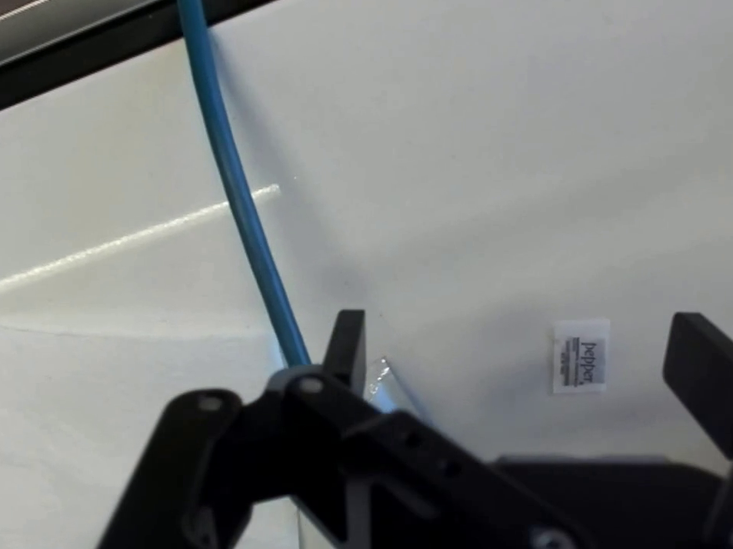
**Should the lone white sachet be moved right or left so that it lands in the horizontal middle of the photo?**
left

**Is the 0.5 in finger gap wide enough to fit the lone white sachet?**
no

